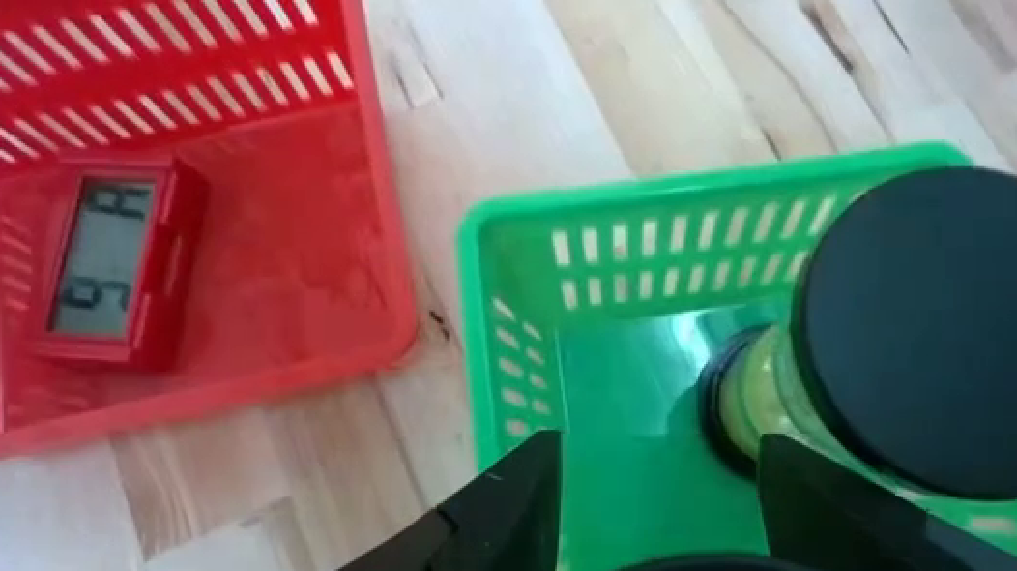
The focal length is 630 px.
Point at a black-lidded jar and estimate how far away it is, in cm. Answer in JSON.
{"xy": [969, 331], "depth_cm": 7.9}
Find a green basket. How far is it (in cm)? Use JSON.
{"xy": [621, 388], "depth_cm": 18.2}
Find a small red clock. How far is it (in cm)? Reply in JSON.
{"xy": [99, 262], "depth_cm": 17.9}
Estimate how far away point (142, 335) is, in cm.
17.5
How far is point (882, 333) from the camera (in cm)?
8.0
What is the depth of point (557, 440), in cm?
10.2
